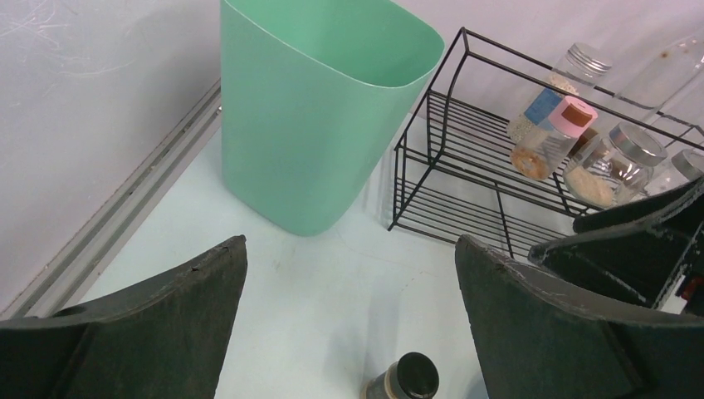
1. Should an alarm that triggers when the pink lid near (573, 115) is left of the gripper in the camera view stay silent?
yes
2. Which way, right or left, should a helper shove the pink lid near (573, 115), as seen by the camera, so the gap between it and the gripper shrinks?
left
